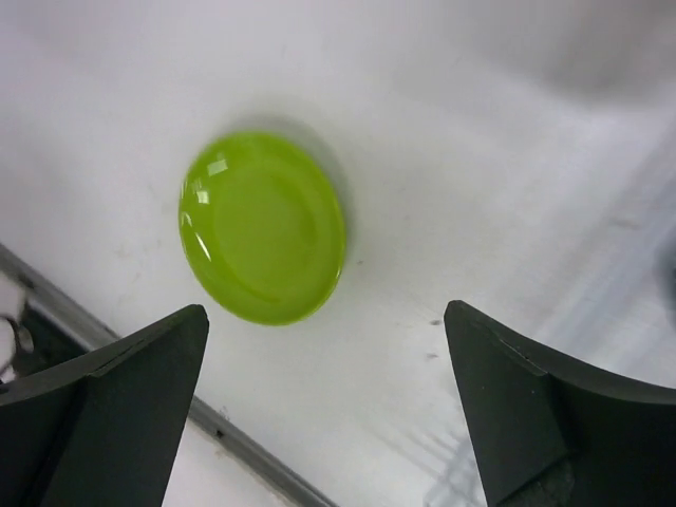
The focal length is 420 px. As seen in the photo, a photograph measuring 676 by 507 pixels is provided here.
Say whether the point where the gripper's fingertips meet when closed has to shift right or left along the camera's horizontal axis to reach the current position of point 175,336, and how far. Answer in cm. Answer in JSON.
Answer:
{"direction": "left", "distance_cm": 4.2}

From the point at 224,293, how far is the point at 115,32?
0.225 m

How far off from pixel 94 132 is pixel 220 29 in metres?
0.158

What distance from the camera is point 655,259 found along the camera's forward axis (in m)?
0.234

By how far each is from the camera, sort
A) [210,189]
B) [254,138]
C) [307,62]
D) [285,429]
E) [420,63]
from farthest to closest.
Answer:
[285,429]
[210,189]
[254,138]
[307,62]
[420,63]

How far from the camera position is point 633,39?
0.698 feet

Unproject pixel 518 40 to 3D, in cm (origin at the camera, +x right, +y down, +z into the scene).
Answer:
(10.0, -12.1, 23.1)

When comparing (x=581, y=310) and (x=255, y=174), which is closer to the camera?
(x=581, y=310)

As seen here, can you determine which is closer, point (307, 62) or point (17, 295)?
point (307, 62)

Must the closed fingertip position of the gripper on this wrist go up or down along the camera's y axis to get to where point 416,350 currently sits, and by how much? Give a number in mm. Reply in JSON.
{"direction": "down", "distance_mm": 49}

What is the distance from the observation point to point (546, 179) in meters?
0.244

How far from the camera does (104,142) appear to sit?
36.2cm

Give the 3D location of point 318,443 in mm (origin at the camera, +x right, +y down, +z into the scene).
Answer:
(-19, 163, 364)

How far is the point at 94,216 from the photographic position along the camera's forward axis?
391mm

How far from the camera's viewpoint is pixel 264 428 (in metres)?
0.383

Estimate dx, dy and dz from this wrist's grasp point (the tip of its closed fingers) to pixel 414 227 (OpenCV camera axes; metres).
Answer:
(0.055, -0.039, 0.132)

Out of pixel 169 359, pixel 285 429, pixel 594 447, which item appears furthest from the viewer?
pixel 285 429

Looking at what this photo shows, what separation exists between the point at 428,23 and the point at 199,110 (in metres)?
0.178

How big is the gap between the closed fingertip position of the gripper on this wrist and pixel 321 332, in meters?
0.186

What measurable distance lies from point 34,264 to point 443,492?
0.464 metres

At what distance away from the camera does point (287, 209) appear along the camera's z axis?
1.008 feet

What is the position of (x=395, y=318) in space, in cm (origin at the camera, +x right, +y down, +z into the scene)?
(4.0, 4.5, 30.4)

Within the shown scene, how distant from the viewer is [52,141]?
38.6cm

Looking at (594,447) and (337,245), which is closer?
(594,447)

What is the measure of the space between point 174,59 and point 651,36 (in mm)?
304

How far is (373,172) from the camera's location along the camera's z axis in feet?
0.922

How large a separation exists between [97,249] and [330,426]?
0.907 feet
